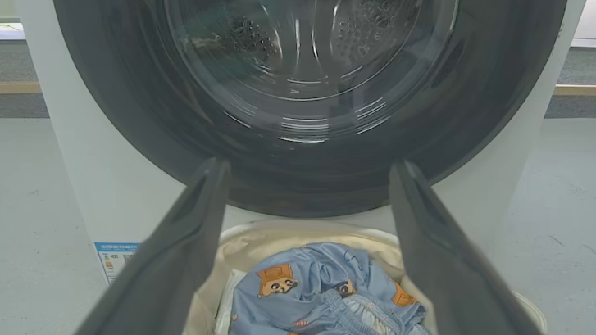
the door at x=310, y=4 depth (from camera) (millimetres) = 448
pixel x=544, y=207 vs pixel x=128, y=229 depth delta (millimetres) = 315
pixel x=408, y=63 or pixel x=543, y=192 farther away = pixel x=543, y=192
